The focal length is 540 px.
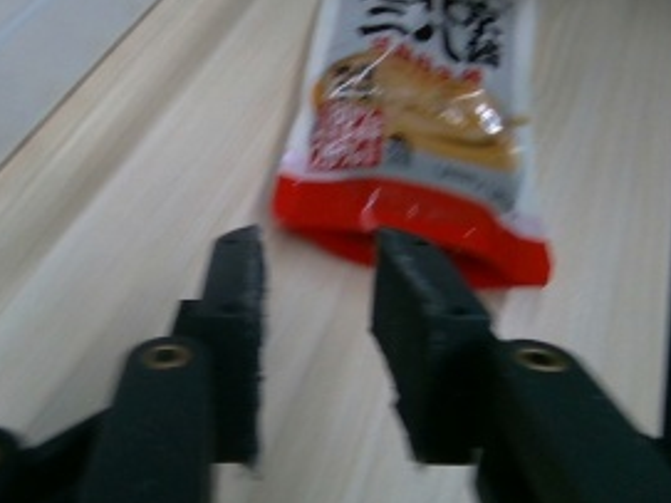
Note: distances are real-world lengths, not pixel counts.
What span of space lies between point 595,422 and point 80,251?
0.456ft

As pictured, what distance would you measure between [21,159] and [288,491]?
128 millimetres

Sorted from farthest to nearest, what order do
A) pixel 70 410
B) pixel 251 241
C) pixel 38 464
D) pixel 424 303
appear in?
pixel 70 410, pixel 251 241, pixel 424 303, pixel 38 464

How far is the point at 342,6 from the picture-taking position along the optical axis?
21.7 centimetres

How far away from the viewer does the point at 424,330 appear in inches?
3.14

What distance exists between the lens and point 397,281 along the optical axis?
0.303ft

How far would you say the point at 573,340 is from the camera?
18.5cm

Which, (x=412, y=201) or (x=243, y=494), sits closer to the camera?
(x=243, y=494)

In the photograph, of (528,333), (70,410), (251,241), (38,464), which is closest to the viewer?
(38,464)

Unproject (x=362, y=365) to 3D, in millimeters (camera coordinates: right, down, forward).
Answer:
(8, 34, 162)

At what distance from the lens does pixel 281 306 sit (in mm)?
163

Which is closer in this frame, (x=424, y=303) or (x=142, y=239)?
(x=424, y=303)

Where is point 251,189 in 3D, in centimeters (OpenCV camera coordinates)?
(-2.8, -2.1, 17.8)

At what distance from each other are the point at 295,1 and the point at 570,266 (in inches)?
5.95

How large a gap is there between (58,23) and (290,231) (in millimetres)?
91

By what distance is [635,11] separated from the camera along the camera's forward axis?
0.284 meters

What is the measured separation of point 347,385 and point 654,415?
9.9 cm

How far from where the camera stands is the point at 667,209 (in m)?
0.224

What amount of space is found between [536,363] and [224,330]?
42 millimetres

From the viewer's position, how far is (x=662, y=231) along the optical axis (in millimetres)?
218

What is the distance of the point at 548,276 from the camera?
182mm

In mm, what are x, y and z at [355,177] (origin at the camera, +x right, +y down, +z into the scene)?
(6, -23, 169)
